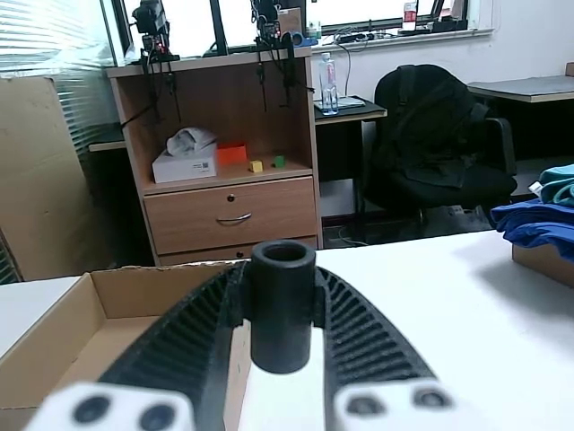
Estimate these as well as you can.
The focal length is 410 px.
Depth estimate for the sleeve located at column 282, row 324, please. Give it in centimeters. 12.5 cm.
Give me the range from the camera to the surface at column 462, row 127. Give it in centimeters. 137.7 cm.
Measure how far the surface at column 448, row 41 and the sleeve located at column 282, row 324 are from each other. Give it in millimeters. 1651 mm.
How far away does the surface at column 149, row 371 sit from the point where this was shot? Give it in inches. 3.3 in.
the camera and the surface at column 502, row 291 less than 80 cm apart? Yes.
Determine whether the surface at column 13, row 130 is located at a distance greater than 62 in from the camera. No.
